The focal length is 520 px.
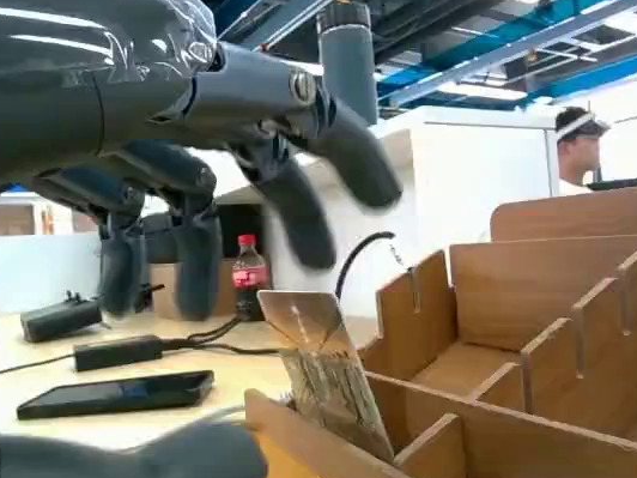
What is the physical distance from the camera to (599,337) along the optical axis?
165 mm

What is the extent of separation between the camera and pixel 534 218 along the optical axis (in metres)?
0.254

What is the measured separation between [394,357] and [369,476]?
0.116m

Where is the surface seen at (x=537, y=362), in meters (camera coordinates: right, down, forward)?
(0.062, 0.035, 0.151)

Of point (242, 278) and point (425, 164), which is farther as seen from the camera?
point (242, 278)

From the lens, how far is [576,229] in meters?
0.237

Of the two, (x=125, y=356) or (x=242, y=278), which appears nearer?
(x=125, y=356)

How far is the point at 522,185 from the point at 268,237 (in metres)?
0.608

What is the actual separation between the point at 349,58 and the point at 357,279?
0.330 meters

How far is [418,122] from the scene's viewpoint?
1.639 ft

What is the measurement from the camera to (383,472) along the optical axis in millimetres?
126

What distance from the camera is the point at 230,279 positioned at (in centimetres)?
100.9

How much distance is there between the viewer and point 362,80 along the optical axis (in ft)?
2.220

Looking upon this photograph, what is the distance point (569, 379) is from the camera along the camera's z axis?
0.158 m

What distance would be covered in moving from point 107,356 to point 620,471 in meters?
0.615

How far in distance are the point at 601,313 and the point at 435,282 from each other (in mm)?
101

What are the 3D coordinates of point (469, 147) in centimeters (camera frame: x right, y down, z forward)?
(14.8, -9.0, 52.7)

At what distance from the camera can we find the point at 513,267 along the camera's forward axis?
234 mm

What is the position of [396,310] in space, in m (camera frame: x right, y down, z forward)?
(0.037, 0.035, 0.250)

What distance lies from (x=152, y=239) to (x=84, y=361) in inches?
20.05
